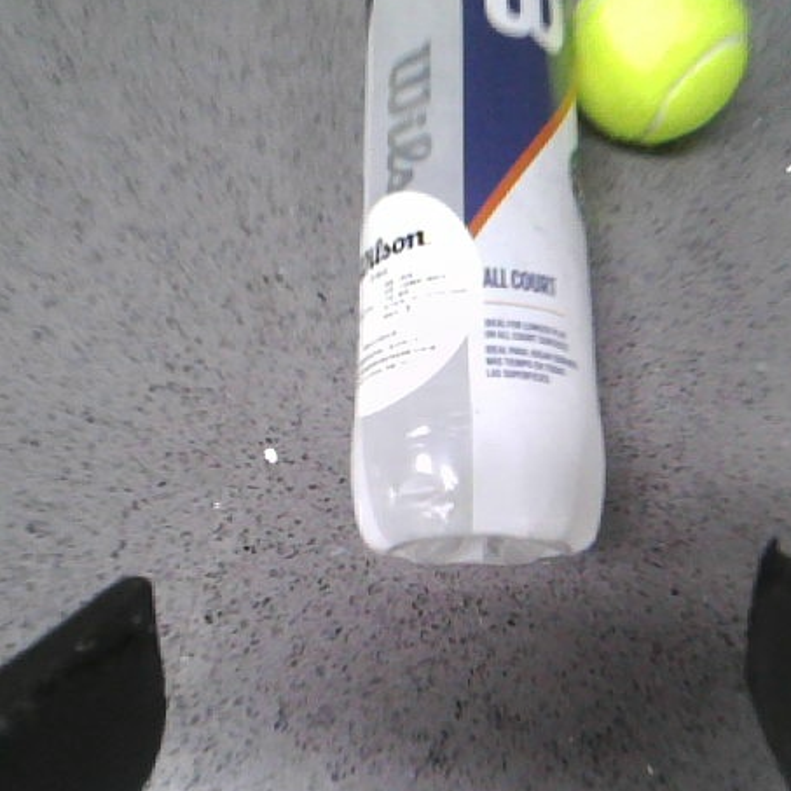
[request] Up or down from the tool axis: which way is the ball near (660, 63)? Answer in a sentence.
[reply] In the gripper's own frame, the vertical direction toward the ball near (660, 63) is up.
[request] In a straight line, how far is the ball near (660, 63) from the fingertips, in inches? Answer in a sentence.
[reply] The fingertips are 9.6 inches from the ball near (660, 63).
